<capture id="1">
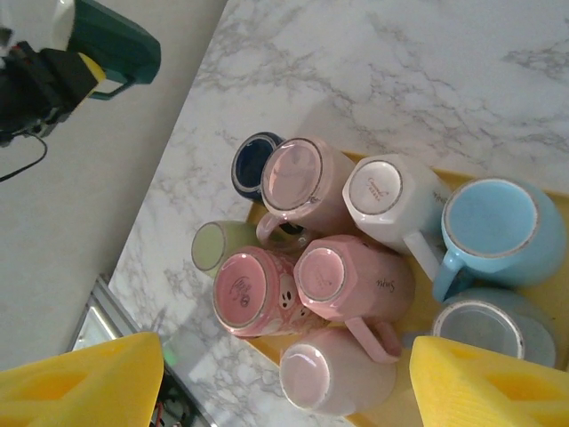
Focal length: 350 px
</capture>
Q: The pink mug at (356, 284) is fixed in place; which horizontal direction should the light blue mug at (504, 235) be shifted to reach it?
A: Left.
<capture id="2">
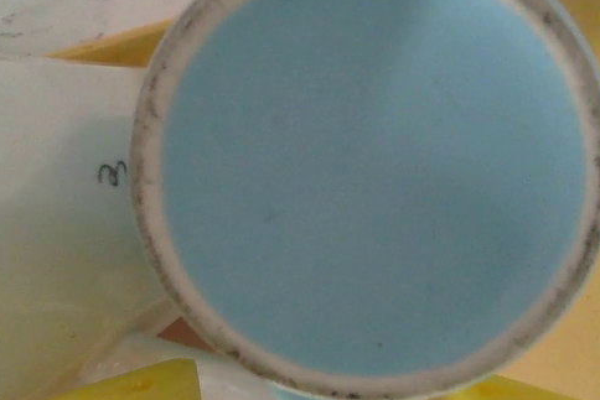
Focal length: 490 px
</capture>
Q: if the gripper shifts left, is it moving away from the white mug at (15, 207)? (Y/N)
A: N.
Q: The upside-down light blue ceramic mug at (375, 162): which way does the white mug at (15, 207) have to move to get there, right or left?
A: Right.
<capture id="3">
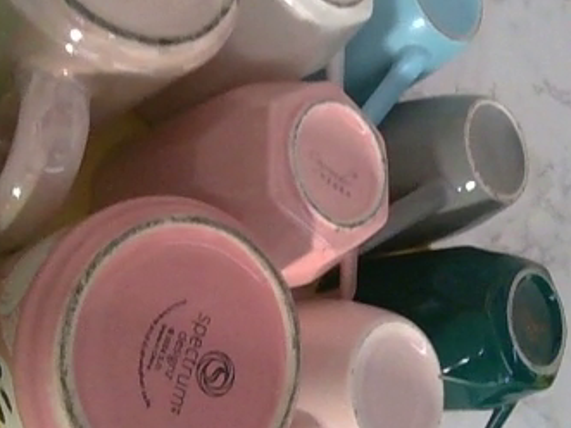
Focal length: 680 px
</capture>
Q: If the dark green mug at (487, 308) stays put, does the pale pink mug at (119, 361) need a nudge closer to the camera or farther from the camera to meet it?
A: Farther.
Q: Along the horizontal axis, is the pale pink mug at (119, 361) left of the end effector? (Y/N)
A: Y.
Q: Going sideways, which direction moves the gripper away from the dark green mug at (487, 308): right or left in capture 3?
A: Left.
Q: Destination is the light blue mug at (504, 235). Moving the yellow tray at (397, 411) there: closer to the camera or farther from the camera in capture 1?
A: Closer.
